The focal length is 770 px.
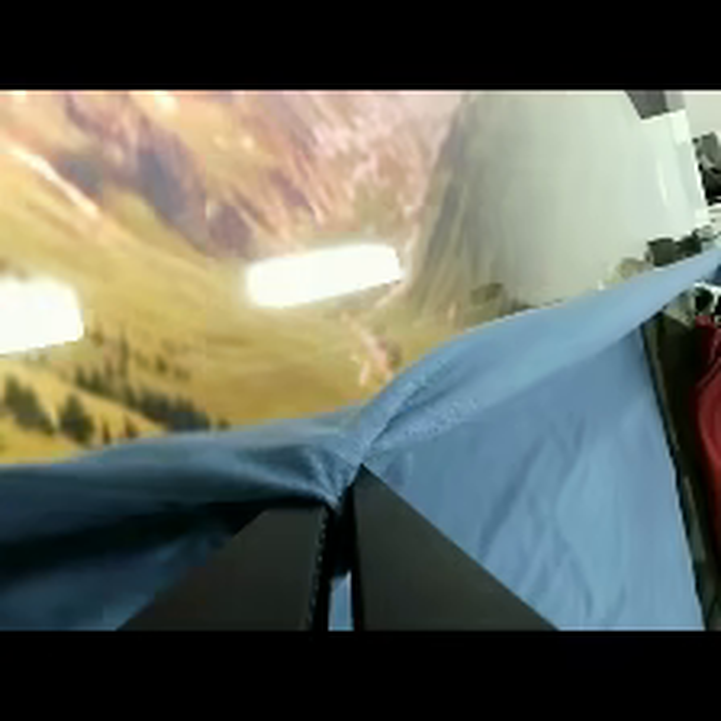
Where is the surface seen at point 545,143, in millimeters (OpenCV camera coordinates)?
(188, -206, 693)

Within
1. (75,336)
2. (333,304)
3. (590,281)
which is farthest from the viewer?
(590,281)

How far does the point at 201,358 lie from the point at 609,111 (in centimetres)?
70.6

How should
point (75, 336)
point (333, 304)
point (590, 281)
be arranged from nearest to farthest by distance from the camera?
1. point (75, 336)
2. point (333, 304)
3. point (590, 281)

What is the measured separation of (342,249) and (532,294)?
248 millimetres

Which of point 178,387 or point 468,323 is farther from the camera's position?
point 468,323

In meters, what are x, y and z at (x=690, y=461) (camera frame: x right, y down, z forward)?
(0.361, 0.090, 0.787)

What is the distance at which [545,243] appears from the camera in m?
0.66

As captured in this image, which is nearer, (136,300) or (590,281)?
(136,300)

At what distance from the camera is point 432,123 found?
526mm

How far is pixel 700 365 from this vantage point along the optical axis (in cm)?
82.5

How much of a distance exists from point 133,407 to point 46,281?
56 mm

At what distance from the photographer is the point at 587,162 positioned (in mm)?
775

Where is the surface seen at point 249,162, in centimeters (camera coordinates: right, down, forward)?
(-4.2, -10.2, 37.3)

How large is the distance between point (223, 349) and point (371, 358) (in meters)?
0.11

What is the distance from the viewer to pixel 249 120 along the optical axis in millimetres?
375

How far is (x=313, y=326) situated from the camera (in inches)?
15.54

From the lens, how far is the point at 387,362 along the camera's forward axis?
17.31 inches

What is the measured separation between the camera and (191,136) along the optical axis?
0.34m

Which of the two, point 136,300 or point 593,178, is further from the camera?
point 593,178

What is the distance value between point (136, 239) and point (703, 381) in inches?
26.51

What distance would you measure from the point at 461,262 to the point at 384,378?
0.462ft

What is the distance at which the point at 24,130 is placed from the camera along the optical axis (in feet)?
0.91
